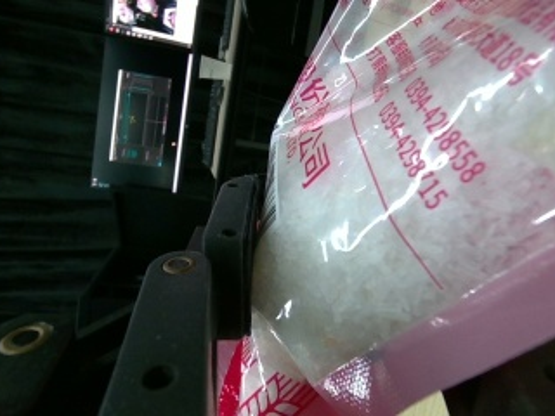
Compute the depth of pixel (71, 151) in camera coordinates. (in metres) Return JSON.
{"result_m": 1.97}
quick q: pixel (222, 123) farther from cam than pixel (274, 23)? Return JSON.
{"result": true}
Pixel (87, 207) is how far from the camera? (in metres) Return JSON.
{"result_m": 2.03}
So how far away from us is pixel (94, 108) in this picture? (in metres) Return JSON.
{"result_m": 1.94}
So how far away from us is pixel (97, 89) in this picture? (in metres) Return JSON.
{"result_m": 1.93}
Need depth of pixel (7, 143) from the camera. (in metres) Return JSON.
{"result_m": 1.91}
